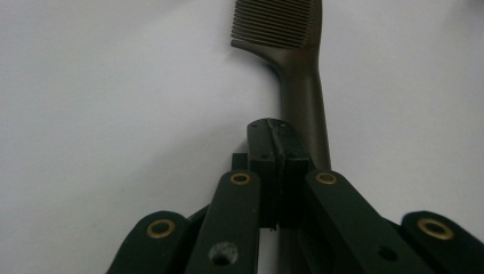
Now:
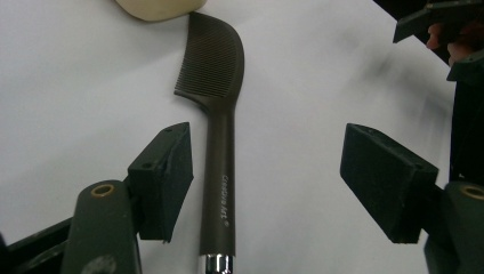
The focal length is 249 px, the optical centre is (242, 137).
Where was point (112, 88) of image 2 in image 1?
[141, 42]
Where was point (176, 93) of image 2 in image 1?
[233, 43]
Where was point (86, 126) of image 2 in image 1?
[112, 106]
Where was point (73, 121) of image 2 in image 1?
[93, 100]
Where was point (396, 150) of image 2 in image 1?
on the gripper
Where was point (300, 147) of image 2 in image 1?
[399, 116]
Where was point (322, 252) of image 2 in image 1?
hidden
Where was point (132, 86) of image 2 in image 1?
[170, 36]
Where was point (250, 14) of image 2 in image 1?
out of view
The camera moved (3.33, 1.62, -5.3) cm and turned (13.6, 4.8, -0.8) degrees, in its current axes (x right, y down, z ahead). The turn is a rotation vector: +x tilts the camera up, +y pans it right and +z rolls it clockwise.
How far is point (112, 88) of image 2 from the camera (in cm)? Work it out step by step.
Same point in image 1: (141, 42)
Lens distortion: small
Corrected for the turn = (141, 42) rotated by (-13.6, -4.8, 0.8) degrees = (124, 102)
Shift in y = 102 - 88 = 14 px
Pixels from centre = 102 - 137 = -35 px
Depth = (focal length * move down - pixels from centre * move ahead) / shift = (249 * 1.62 - (-35) * (-5.3)) / 14 = (403.38 - 185.5) / 14 = 217.88 / 14 = 15.6 cm
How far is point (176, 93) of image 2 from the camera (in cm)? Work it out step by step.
Same point in image 1: (233, 43)
Lens distortion: small
Corrected for the turn = (233, 43) rotated by (-13.6, -4.8, 0.8) degrees = (214, 105)
Shift in x = 214 - 176 = 38 px
Pixels from centre = 214 - 242 = -28 px
Depth = (focal length * move right - pixels from centre * move ahead) / shift = (249 * 3.33 - (-28) * (-5.3)) / 38 = (829.17 - 148.4) / 38 = 680.77 / 38 = 17.9 cm
